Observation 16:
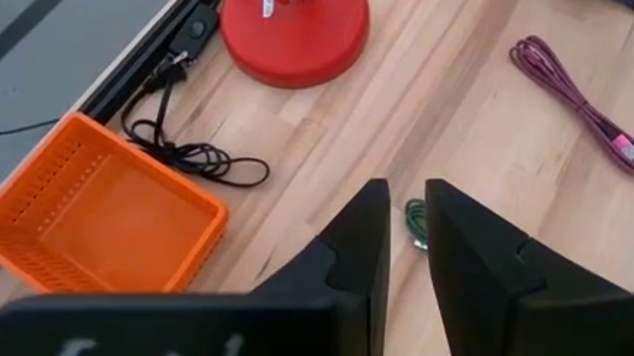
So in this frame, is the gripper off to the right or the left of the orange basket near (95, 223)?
right
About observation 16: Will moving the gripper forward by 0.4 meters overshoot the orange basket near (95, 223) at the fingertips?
Yep.
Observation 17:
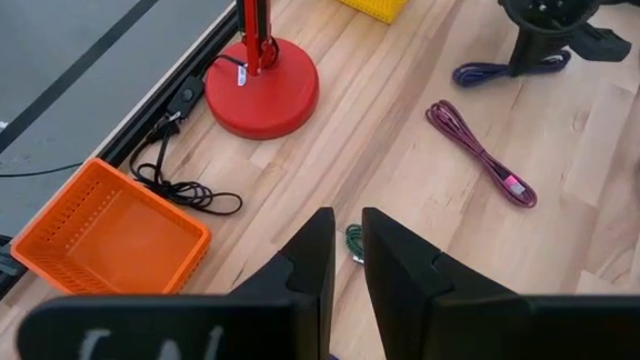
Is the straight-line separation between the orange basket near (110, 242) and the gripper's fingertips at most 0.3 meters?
Nope.
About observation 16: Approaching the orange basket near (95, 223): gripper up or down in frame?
down
